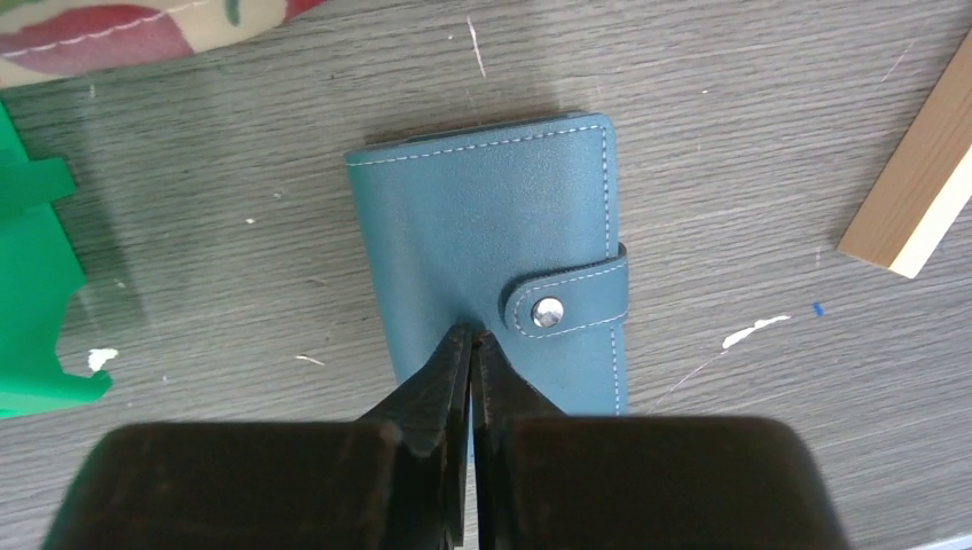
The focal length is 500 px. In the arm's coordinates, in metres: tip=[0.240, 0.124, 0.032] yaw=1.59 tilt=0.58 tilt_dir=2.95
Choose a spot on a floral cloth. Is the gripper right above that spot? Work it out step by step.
Floral cloth: pixel (65, 37)
Where the gripper would land: (461, 312)
Offset right in the image ≈ -0.088 m
Offset up in the image ≈ 0.081 m
Image right, in the arm's axes = (cos(yaw), sin(yaw)) = (cos(1.59), sin(1.59)) = (-0.019, 1.000)
Image up, in the arm's axes = (-sin(yaw), cos(yaw)) = (-1.000, -0.019)
Move = offset right * image right + offset up * image up = -0.088 * (-0.019, 1.000) + 0.081 * (-1.000, -0.019) = (-0.079, -0.090) m
New position = tip + move = (0.240, 0.124) + (-0.079, -0.090) = (0.161, 0.034) m
Length of the move = sqrt((-0.079)^2 + (-0.090)^2) = 0.120 m
Lined up (within 0.02 m)? 0.120 >= 0.02, so no
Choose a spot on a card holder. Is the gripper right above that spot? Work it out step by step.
Card holder: pixel (487, 201)
Where the gripper would land: (461, 312)
Offset right in the image ≈ 0.004 m
Offset up in the image ≈ 0.043 m
Image right, in the arm's axes = (cos(yaw), sin(yaw)) = (cos(1.59), sin(1.59)) = (-0.019, 1.000)
Image up, in the arm's axes = (-sin(yaw), cos(yaw)) = (-1.000, -0.019)
Move = offset right * image right + offset up * image up = 0.004 * (-0.019, 1.000) + 0.043 * (-1.000, -0.019) = (-0.043, 0.003) m
New position = tip + move = (0.240, 0.124) + (-0.043, 0.003) = (0.197, 0.127) m
Length of the move = sqrt((-0.043)^2 + 0.003^2) = 0.043 m
Lined up (within 0.02 m)? 0.043 >= 0.02, so no
